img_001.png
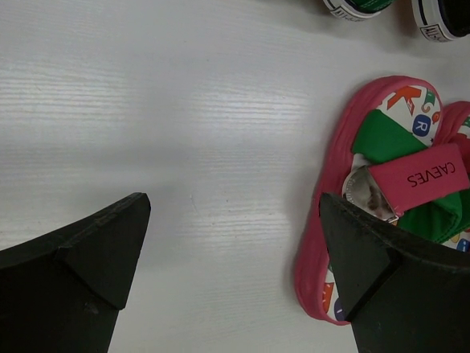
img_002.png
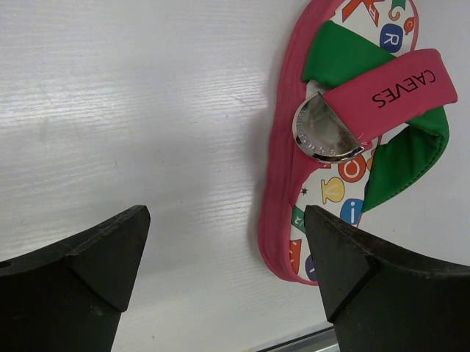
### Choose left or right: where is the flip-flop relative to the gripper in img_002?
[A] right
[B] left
[A] right

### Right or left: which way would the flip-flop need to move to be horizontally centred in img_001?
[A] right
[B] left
[B] left

